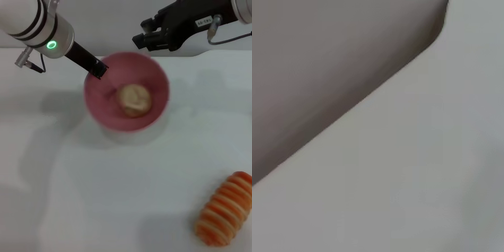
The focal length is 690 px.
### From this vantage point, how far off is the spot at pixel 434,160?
roughly 37 centimeters

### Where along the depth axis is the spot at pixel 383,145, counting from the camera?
roughly 37 centimeters

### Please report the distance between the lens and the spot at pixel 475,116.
roughly 39 centimeters

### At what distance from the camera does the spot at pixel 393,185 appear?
roughly 36 centimeters

